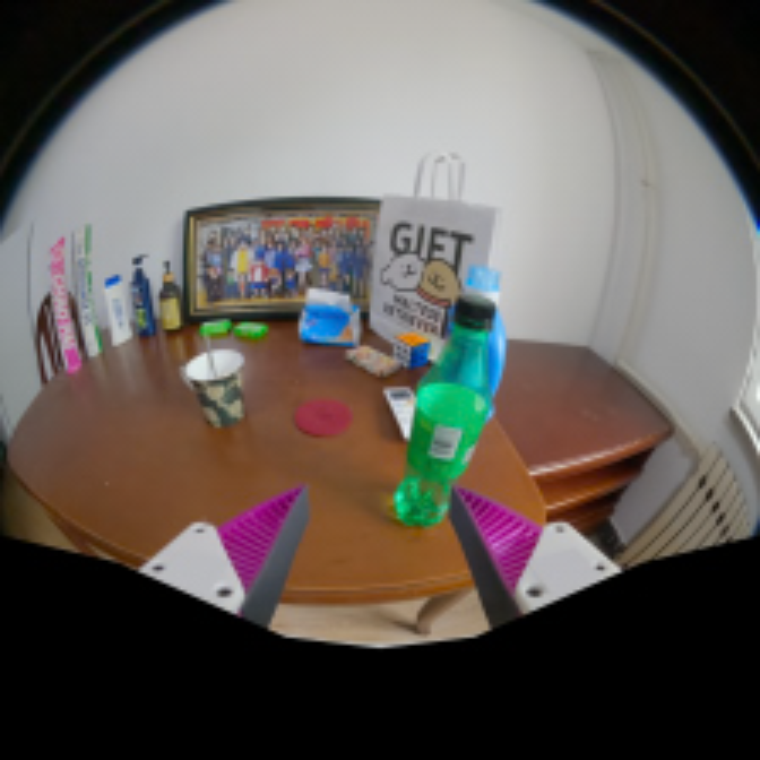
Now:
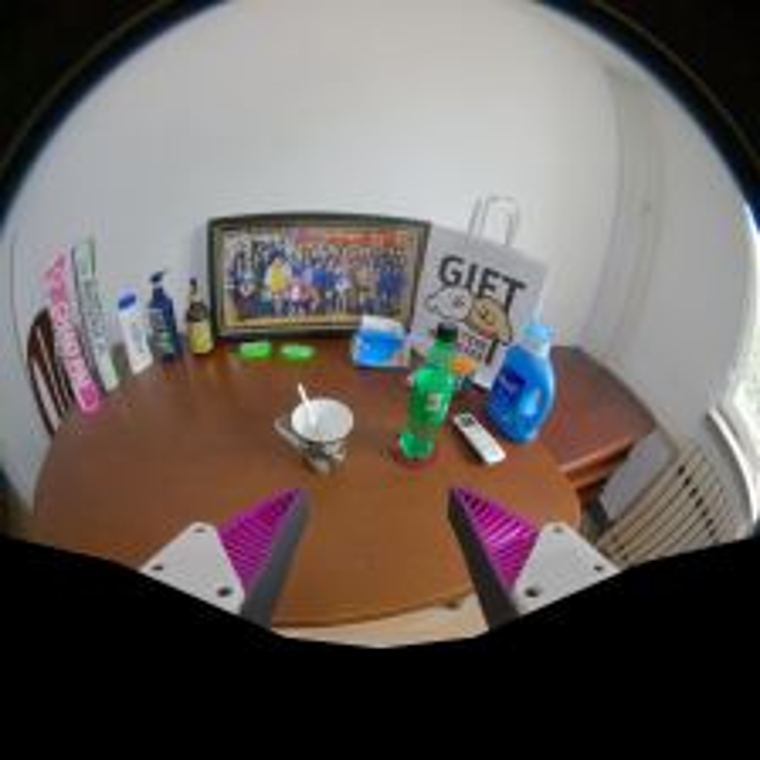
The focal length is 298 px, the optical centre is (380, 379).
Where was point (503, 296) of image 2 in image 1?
[452, 255]
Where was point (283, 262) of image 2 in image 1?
[247, 246]
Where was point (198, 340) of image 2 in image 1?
[168, 317]
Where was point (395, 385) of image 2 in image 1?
[337, 359]
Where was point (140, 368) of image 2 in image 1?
[120, 340]
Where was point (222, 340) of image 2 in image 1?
[191, 320]
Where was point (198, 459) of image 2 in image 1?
[129, 406]
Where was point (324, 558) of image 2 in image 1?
[178, 501]
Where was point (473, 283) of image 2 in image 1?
[422, 247]
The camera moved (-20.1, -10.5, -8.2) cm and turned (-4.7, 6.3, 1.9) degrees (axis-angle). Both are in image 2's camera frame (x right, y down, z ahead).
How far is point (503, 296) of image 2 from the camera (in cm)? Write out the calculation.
Same point in image 1: (452, 255)
Lens distortion: too large to triangulate
Estimated depth ≈ 60.6 cm
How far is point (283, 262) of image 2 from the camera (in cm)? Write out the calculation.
Same point in image 1: (247, 246)
Lens distortion: too large to triangulate
Estimated depth ≈ 72.4 cm
